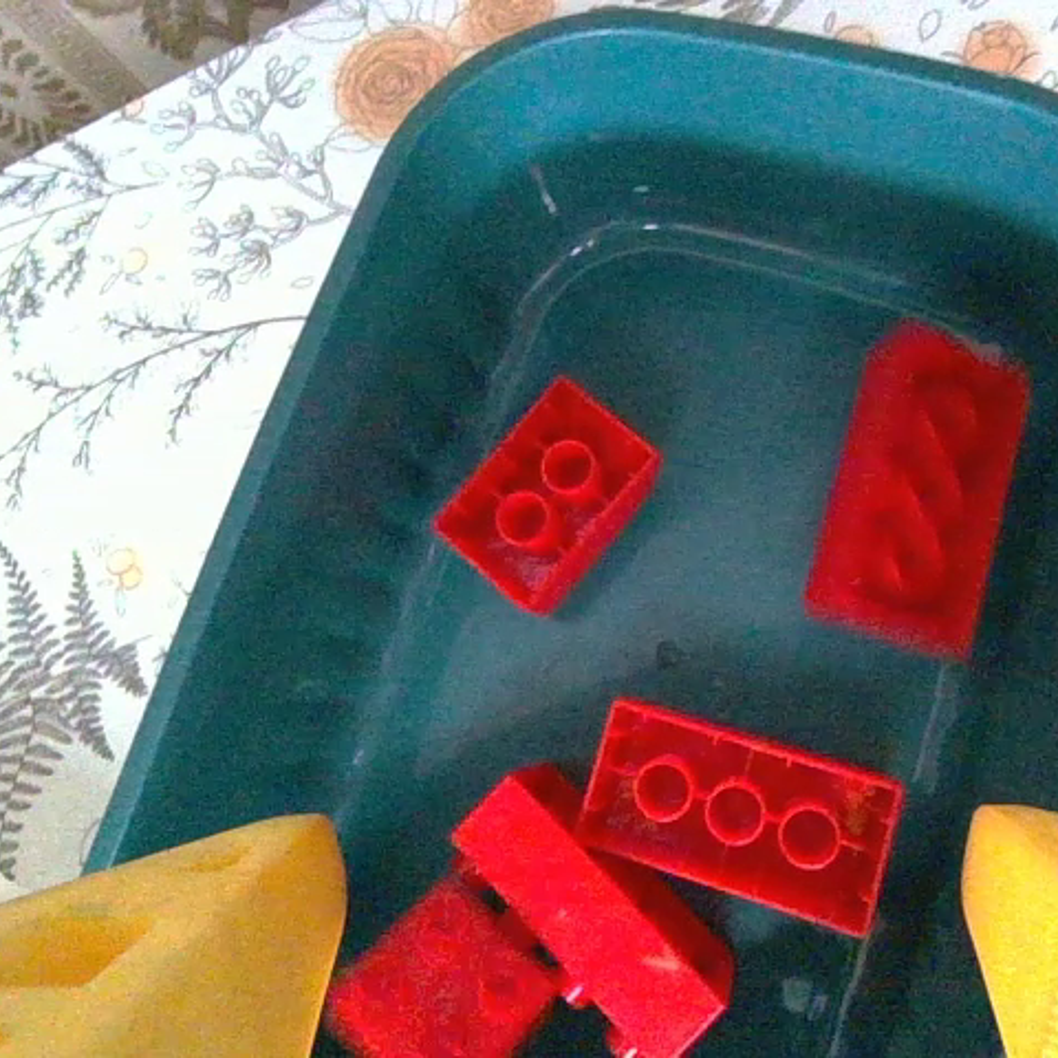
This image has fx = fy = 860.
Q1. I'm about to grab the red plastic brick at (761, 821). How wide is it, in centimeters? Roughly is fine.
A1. 3 centimeters

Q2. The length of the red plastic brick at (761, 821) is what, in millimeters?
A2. 63 millimeters

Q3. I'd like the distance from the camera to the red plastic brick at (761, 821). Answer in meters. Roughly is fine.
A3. 0.18 meters

